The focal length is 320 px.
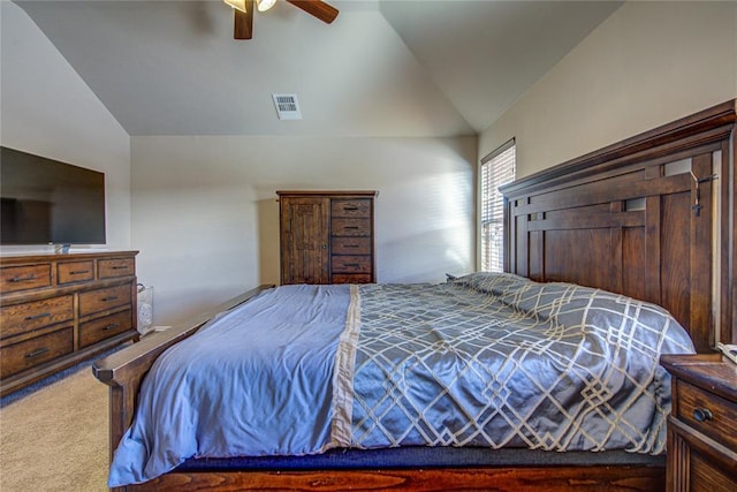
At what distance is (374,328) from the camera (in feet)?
4.83

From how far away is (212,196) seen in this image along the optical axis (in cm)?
400

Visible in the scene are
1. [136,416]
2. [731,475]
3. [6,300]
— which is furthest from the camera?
[6,300]

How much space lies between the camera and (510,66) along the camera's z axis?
2523 mm

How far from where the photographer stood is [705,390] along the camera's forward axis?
862mm

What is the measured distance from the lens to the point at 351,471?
1.12m

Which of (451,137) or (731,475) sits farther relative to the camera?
(451,137)

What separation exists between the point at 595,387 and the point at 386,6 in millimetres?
2938

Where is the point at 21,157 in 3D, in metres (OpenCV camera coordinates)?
(-2.74, -0.70, 2.55)

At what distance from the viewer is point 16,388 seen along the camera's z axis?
7.20 ft

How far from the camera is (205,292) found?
4020 millimetres

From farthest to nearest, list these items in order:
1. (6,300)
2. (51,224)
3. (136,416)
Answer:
(51,224)
(6,300)
(136,416)

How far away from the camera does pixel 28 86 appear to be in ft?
9.36

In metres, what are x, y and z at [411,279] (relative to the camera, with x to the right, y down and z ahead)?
(0.54, 0.42, 4.06)

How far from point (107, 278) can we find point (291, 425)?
292 centimetres

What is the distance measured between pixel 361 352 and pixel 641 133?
156 cm

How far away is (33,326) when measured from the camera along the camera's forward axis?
2365 mm

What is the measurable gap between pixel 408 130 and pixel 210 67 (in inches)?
86.4

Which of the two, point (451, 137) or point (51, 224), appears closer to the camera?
point (51, 224)

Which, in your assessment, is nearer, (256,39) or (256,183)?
(256,39)

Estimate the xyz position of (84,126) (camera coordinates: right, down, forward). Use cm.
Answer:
(-297, -125, 339)

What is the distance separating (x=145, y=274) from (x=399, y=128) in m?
3.59

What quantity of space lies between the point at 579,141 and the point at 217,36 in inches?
122
